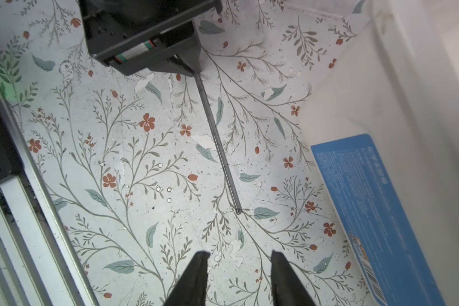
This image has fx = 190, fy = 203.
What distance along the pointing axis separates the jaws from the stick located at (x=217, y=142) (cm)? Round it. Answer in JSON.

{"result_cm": 15}

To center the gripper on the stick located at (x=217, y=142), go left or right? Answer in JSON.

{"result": "left"}

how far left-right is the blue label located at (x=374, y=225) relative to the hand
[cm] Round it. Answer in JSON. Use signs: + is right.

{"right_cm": 12}

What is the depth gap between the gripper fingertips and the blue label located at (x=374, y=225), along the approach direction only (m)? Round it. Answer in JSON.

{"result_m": 0.05}

